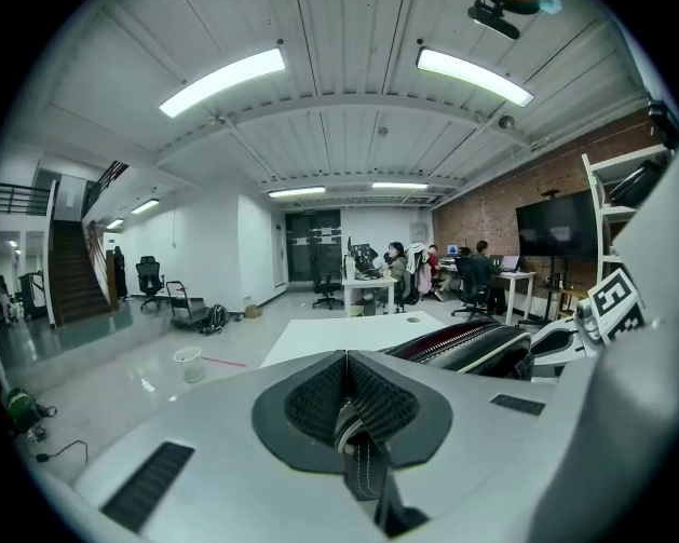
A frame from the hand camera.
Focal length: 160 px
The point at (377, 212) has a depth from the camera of 15.1 feet.
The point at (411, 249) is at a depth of 6.7 feet.
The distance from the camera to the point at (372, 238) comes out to 15.3 feet.
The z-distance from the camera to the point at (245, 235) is 9.6 feet.
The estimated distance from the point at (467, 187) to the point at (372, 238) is 9.1 feet.
